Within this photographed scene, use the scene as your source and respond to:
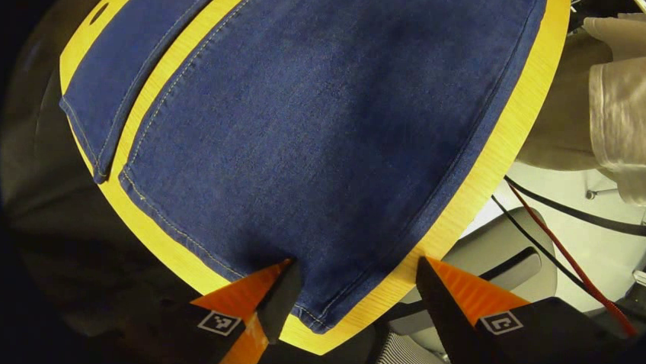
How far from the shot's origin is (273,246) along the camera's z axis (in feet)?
0.477

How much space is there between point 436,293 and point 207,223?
0.488 feet

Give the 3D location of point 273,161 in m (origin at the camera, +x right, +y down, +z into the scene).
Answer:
(-0.029, -0.013, 0.139)

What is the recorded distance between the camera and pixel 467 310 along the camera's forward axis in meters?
0.077

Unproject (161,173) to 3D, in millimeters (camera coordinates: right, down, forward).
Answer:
(-121, -5, 153)

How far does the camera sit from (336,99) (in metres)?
0.130

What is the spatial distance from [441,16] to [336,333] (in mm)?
274

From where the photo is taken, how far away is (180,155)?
0.488ft

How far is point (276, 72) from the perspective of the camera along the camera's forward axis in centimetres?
13.4

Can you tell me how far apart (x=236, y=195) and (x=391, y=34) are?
149mm

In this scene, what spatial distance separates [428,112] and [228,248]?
15.8cm

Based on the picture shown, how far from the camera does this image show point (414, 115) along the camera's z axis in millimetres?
125

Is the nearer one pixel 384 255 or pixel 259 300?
pixel 259 300

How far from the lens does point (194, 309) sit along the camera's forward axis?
82 mm

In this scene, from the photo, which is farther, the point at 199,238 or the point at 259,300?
the point at 199,238

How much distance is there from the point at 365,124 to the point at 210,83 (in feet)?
0.357

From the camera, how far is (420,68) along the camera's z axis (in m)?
0.121

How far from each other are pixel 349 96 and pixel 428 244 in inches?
4.43

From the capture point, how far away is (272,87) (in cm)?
13.5

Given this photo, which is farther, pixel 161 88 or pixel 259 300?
pixel 161 88

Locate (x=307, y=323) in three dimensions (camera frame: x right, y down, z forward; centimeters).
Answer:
(-1.5, 11.7, 15.1)
